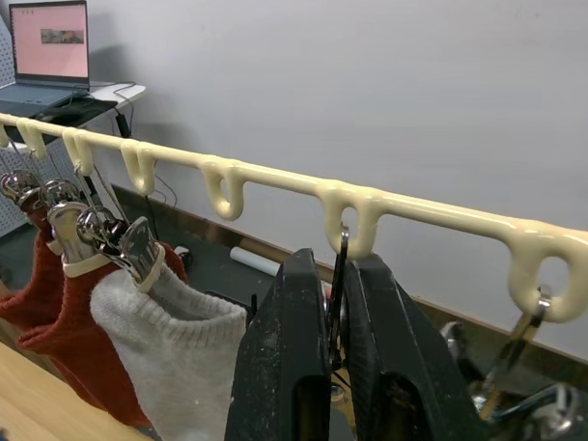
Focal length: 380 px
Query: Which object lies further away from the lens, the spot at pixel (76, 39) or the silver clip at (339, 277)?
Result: The spot at pixel (76, 39), I'd say.
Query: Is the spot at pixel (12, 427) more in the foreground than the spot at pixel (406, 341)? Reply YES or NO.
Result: NO
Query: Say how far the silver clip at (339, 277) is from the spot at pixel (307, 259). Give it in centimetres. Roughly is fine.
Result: That's roughly 1 cm.
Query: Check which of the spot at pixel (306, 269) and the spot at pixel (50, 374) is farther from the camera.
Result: That's the spot at pixel (50, 374).
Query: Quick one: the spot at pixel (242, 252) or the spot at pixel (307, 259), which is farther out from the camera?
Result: The more distant is the spot at pixel (242, 252).
